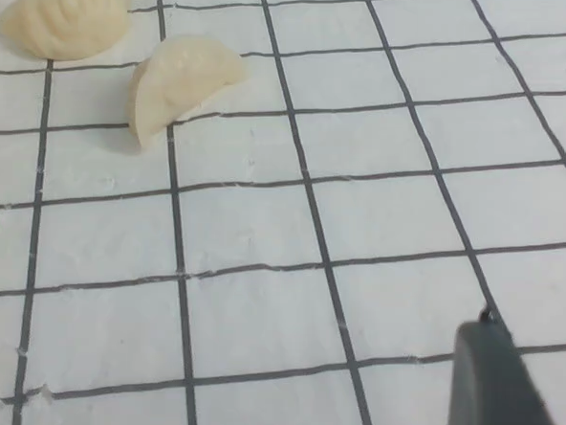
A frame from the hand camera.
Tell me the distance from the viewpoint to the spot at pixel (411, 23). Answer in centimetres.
38.2 centimetres.
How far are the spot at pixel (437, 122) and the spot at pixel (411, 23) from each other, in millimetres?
68 millimetres.
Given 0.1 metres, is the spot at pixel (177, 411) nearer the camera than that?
No.
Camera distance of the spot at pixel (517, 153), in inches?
12.7 inches.
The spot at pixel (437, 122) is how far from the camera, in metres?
0.334 metres.
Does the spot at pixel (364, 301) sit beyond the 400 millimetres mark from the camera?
No.
